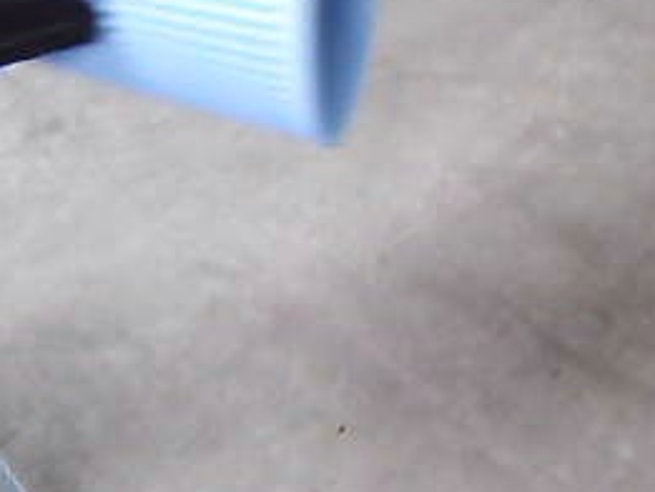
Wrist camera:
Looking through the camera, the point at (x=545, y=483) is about 55.0 cm away.
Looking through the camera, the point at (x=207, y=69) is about 28.8 cm away.
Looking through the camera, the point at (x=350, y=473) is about 59.3 cm away.
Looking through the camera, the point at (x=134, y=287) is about 73.8 cm away.
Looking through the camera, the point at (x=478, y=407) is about 59.3 cm away.
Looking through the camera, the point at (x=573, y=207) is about 66.6 cm away.
